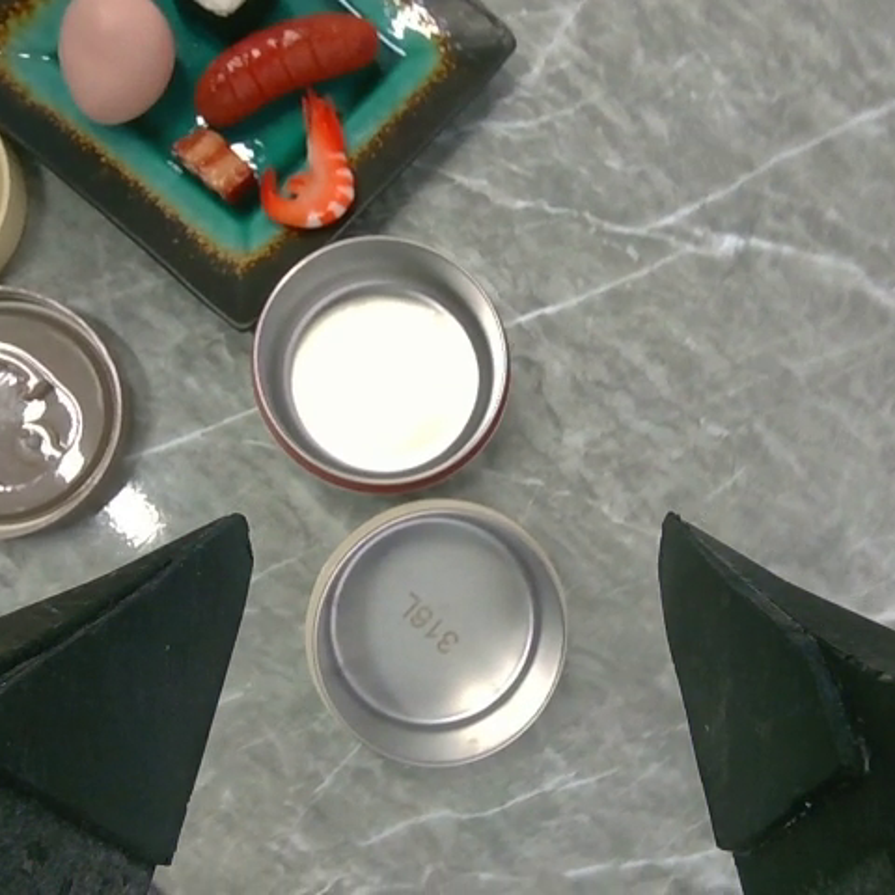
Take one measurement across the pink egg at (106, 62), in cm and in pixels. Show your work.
Actual size ~ 4.9 cm
Opposite edges: (60, 62), (174, 62)
Apparent size = 174 - 60 = 114 px
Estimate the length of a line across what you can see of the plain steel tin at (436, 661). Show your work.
Actual size ~ 11.6 cm
Opposite edges: (436, 500), (436, 765)
Apparent size = 765 - 500 = 265 px
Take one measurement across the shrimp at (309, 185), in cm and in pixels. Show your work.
Actual size ~ 5.5 cm
Opposite edges: (289, 224), (340, 127)
Apparent size = sqrt((340 - 289)**2 + (224 - 127)**2) = 110 px
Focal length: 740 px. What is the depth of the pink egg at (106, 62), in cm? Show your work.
Depth = focal length * actual size / apparent size = 740 * 4.9 / 114 = 31.8 cm
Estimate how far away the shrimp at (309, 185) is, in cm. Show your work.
Depth = focal length * actual size / apparent size = 740 * 5.5 / 110 = 37.0 cm
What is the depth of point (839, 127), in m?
0.42
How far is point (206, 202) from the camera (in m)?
0.36
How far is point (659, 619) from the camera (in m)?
0.38
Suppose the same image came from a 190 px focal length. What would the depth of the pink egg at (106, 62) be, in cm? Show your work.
Depth = focal length * actual size / apparent size = 190 * 4.9 / 114 = 8.2 cm
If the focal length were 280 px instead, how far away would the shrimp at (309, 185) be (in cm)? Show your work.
Depth = focal length * actual size / apparent size = 280 * 5.5 / 110 = 14.0 cm
